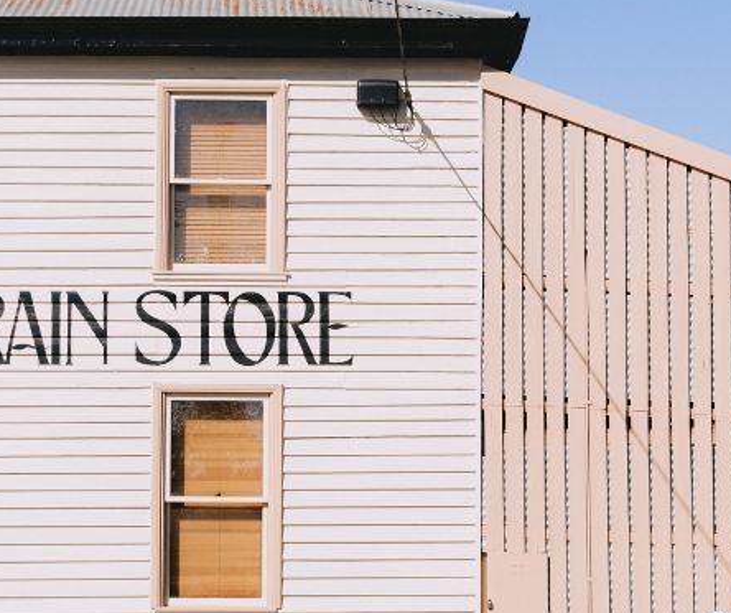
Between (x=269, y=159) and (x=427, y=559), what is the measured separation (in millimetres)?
3638

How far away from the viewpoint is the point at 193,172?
1446 centimetres

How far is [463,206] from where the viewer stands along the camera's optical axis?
14413 mm

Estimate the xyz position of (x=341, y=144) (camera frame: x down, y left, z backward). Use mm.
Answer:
(-1393, 205, -14417)

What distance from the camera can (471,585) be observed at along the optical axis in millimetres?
14167

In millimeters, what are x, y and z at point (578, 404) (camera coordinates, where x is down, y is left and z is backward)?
(829, -1810, -14373)

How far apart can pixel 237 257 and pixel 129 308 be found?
1023mm

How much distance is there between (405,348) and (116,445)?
2.58 m

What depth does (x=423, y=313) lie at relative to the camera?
14.3m

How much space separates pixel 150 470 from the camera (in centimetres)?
1419

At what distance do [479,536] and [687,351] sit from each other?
2.36 m

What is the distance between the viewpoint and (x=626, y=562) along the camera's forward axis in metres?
14.3

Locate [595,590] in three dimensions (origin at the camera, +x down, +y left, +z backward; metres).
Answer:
(2.38, -1.92, -14.24)

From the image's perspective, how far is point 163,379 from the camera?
14.3m

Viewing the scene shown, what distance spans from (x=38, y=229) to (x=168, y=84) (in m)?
1.66

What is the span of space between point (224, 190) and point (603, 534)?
434 cm

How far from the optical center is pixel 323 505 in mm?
14187

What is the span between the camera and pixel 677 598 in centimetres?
1420
